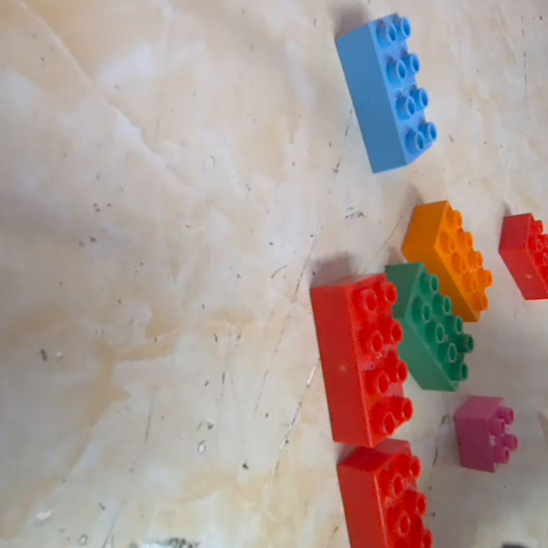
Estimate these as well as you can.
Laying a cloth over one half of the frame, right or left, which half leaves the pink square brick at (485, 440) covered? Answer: Right
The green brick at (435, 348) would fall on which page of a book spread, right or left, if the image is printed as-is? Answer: Right
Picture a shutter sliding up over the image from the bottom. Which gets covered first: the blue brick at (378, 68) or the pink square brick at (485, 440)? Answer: The pink square brick
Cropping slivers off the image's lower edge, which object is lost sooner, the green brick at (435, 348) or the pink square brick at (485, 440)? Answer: The pink square brick
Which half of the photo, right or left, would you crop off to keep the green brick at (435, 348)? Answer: Left
